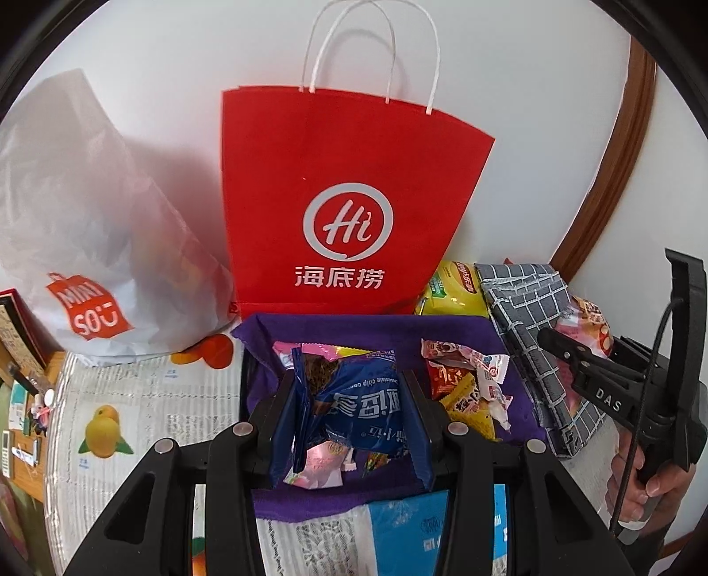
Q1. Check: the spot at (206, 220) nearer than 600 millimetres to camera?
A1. Yes

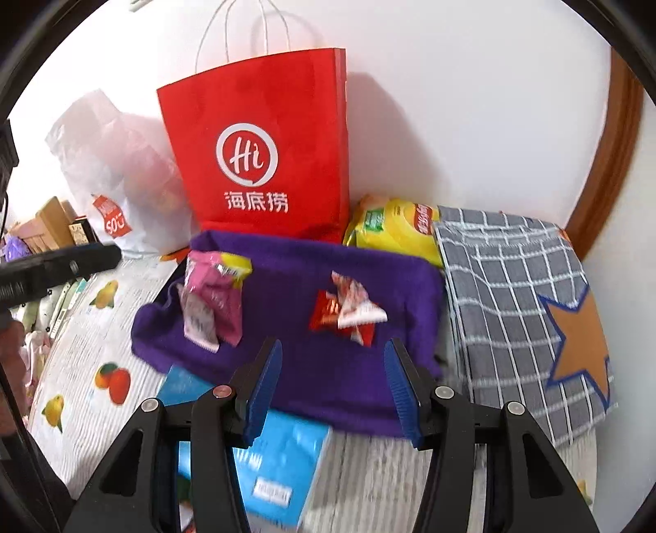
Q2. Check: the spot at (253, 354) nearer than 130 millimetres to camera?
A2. No

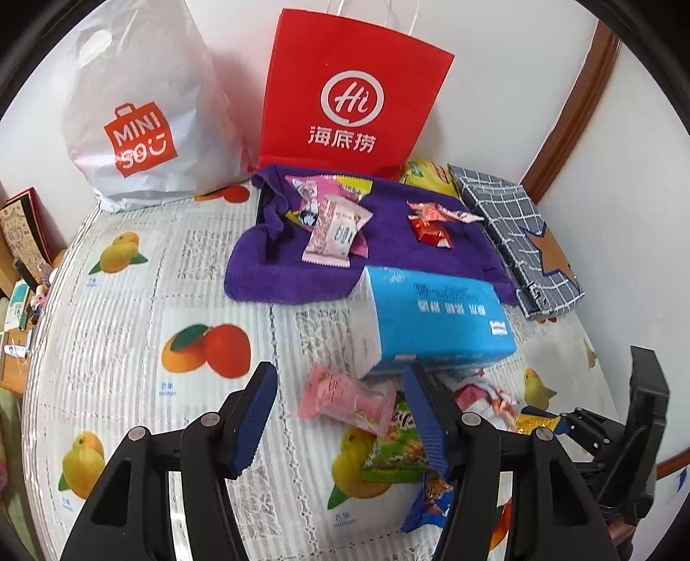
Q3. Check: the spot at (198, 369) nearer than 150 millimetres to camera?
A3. No

